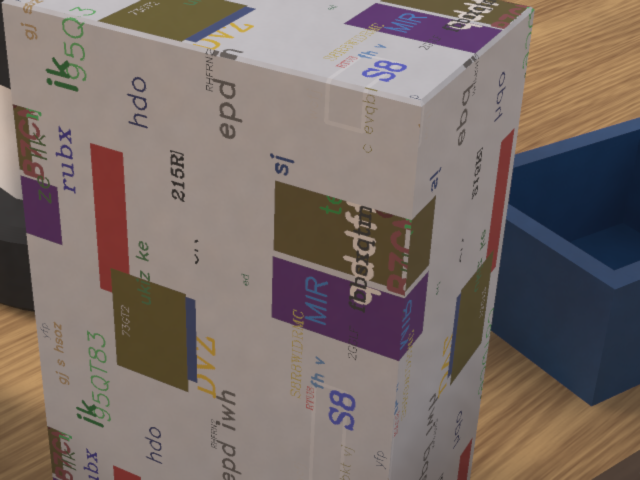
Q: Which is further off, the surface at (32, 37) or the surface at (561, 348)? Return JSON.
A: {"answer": "surface at (561, 348)"}
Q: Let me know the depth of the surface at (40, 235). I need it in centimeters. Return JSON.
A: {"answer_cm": 28.5}
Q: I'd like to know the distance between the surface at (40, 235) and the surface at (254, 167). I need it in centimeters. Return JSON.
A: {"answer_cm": 7.0}
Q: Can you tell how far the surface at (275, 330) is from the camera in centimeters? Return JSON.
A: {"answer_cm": 26.1}
